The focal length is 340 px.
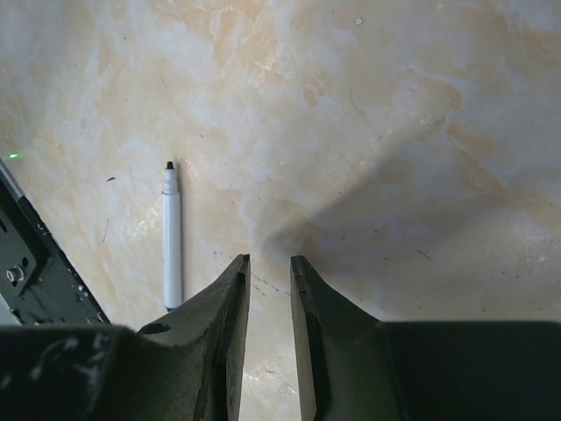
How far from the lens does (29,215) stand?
25.8cm

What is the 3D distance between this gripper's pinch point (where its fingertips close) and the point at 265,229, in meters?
0.015

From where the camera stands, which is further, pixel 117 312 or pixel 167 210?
pixel 117 312

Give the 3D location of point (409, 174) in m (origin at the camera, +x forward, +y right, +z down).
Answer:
(0.120, 0.045, -0.014)

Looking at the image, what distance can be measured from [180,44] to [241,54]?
0.033 meters

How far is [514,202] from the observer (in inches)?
4.21

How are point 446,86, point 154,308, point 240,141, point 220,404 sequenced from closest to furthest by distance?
point 220,404 < point 446,86 < point 240,141 < point 154,308

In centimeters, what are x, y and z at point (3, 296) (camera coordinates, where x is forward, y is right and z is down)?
(30.6, -24.9, 7.5)

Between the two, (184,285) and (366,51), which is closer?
(366,51)

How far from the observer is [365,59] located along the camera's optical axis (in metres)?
0.116

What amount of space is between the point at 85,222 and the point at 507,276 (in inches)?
9.20

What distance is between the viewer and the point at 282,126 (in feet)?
0.453

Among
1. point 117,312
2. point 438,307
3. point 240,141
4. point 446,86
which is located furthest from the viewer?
point 117,312

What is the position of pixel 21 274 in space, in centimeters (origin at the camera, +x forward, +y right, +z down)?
(26.5, -20.3, 4.8)

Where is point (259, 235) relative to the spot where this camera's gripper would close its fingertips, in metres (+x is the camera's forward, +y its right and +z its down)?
(0.010, -0.006, -0.010)

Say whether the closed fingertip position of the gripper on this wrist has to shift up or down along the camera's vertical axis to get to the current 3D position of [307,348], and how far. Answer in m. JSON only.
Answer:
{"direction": "down", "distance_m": 0.018}

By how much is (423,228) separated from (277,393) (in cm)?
12.1

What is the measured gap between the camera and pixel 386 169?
0.405 ft

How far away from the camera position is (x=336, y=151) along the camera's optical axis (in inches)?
5.13

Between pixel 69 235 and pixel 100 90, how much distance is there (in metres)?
0.112

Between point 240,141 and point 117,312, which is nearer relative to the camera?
point 240,141

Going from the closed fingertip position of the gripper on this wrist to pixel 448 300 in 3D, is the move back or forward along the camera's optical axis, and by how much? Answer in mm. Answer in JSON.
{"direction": "back", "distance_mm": 23}

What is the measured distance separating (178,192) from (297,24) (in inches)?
3.85

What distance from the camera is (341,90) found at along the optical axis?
0.123 metres

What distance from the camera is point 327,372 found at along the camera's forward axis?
6.4 cm

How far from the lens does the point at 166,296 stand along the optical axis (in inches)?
7.94

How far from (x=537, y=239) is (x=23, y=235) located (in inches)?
12.22
